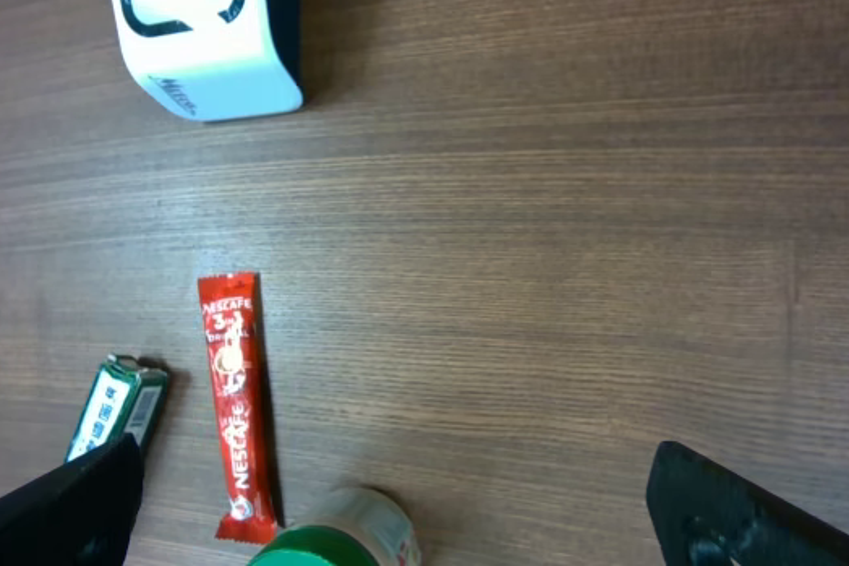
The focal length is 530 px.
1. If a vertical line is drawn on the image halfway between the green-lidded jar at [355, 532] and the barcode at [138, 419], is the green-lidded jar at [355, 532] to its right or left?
Right
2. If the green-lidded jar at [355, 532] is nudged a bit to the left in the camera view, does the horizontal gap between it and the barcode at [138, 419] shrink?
Yes
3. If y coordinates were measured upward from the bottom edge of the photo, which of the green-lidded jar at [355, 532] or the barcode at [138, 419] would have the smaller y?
The green-lidded jar
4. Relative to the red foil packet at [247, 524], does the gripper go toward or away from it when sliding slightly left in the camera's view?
Toward
